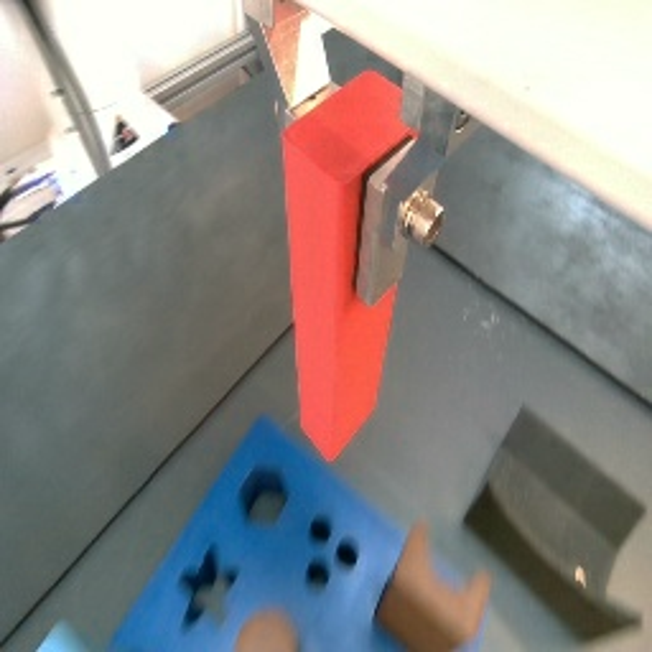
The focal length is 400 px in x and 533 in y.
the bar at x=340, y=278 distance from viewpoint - 0.151 m
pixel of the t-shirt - not in this picture
